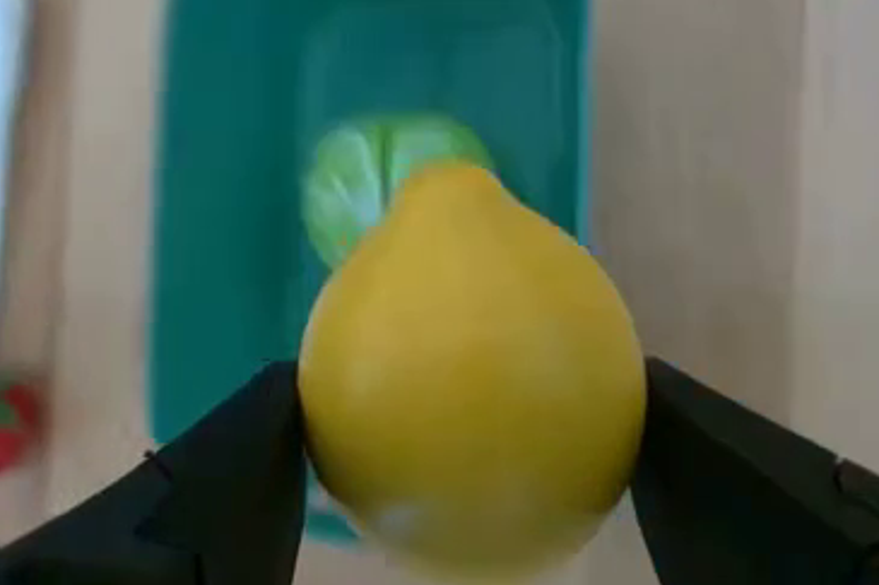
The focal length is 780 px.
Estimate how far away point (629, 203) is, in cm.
21.1
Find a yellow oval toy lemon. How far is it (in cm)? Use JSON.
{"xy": [473, 398], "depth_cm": 8.1}
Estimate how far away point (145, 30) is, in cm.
27.1
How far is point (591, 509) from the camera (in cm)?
8.5
